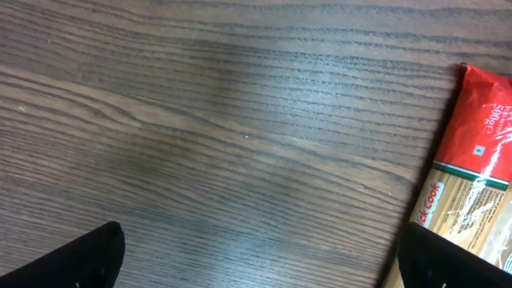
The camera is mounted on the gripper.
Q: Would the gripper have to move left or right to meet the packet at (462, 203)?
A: right
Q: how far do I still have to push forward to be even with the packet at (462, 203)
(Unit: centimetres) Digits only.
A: 6.2
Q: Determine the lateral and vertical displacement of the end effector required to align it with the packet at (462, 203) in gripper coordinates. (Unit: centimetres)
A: right by 13.3 and down by 3.5
